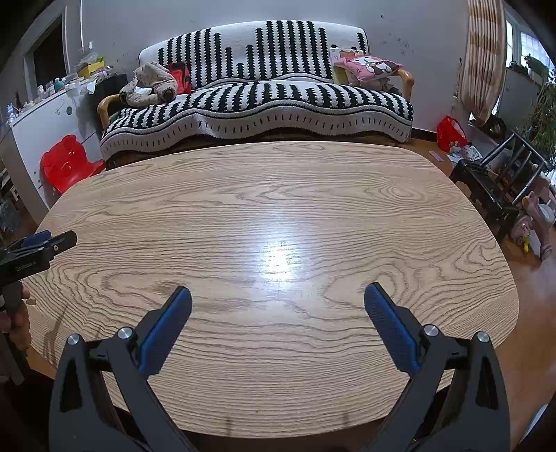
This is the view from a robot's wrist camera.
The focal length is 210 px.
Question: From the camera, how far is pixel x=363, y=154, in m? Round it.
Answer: Depth: 0.44 metres.

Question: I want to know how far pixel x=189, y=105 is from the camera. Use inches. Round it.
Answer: Depth: 31 inches.

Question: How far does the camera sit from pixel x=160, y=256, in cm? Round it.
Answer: Around 27 centimetres.

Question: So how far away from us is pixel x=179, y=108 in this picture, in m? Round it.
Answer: Roughly 0.77 metres from the viewpoint.

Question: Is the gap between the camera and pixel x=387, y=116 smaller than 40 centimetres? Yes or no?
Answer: no

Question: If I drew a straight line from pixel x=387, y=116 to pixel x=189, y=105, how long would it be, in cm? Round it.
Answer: approx 90 centimetres

